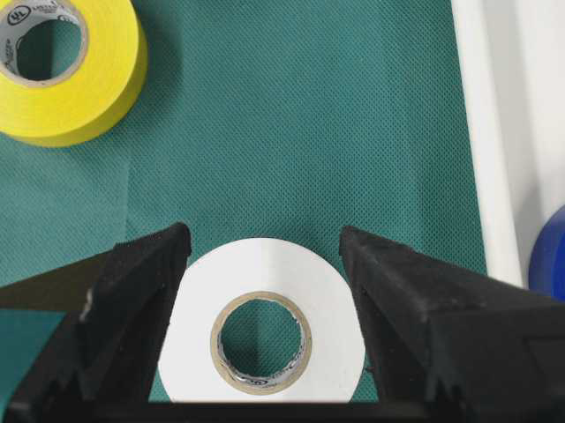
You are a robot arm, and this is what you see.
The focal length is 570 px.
Operator: Does this frame include the white tape? Yes or no?
Robot: yes
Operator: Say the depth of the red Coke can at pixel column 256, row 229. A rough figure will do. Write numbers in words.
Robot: red Coke can not visible
